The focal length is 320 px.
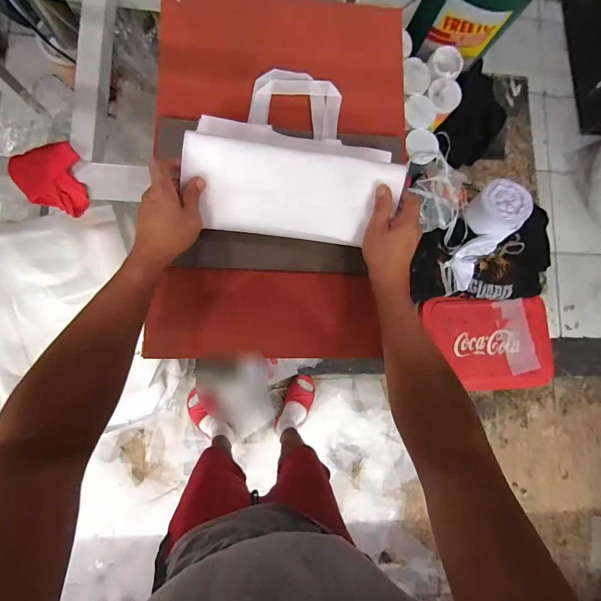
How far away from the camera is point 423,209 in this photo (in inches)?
35.01

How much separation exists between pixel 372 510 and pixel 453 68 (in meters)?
1.622

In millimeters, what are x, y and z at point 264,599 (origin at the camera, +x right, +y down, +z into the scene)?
(-32, 267, 282)

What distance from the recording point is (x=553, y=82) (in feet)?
5.070

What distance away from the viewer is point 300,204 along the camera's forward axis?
456 mm

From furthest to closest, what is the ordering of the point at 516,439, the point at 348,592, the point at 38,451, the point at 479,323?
the point at 516,439 → the point at 479,323 → the point at 348,592 → the point at 38,451

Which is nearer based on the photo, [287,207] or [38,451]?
[38,451]

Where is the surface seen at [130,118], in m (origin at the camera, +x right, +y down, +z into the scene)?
(-0.503, -0.539, 0.935)

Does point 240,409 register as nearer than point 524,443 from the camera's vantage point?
Yes

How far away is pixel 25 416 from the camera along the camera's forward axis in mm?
270

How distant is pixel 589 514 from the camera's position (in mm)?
1486

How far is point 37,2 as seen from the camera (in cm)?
97.3

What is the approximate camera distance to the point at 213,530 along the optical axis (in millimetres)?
551

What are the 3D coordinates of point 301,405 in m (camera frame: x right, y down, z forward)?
(0.006, 0.438, 1.318)

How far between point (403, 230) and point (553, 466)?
1733 mm

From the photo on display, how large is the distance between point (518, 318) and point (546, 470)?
955 mm

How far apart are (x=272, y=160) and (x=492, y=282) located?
87.2cm

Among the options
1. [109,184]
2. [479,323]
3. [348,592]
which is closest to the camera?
[348,592]

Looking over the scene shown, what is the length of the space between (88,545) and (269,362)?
109.7cm

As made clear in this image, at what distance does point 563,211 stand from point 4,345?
2.052m

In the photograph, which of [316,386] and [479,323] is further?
[316,386]

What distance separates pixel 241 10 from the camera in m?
0.549

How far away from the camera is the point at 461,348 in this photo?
3.398ft
